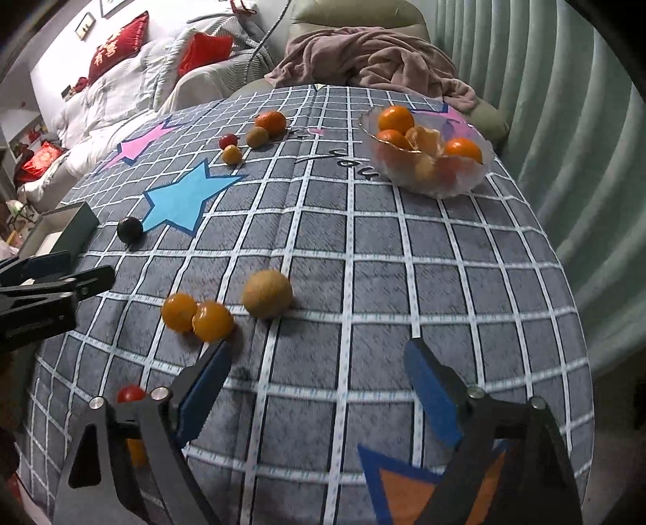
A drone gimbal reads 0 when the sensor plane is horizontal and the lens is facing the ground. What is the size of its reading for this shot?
Roughly 37°.

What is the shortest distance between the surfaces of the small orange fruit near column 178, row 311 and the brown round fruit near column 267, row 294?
Roughly 29 mm.

